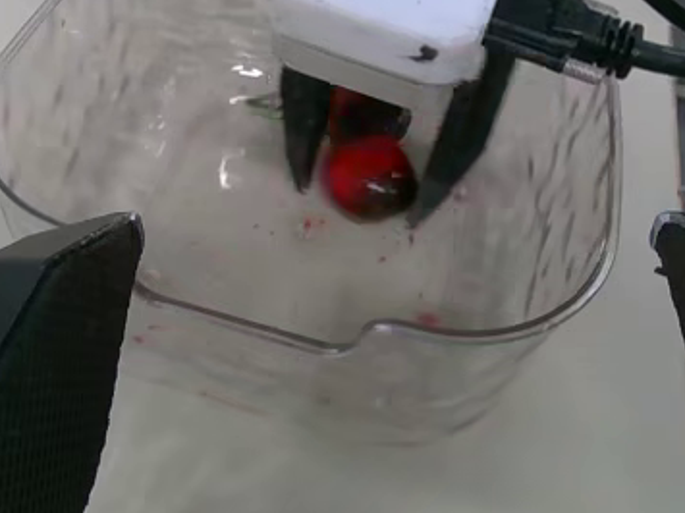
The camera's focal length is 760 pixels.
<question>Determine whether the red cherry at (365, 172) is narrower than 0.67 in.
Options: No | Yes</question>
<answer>No</answer>
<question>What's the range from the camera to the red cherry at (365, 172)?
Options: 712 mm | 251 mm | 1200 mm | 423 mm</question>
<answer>251 mm</answer>
